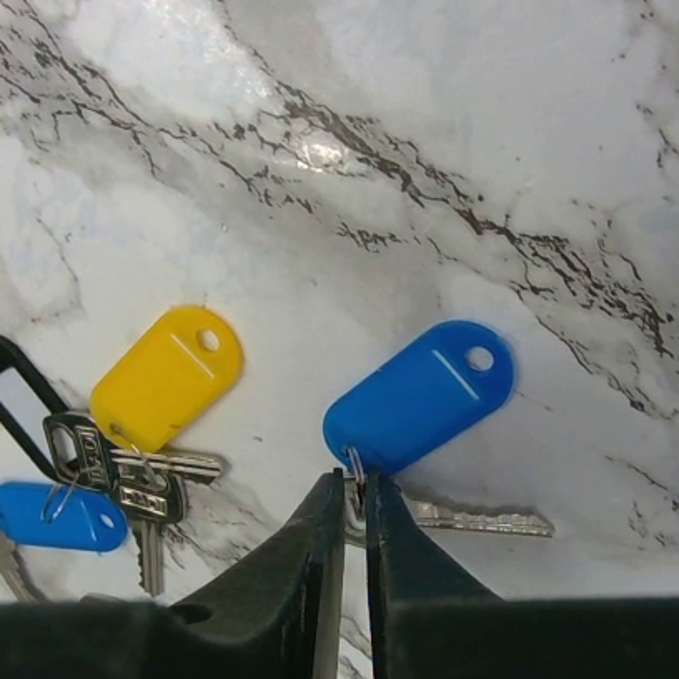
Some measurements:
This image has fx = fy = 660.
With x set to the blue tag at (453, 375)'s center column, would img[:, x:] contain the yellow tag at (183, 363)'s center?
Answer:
no
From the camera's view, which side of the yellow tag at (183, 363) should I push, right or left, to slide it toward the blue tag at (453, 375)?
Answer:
left
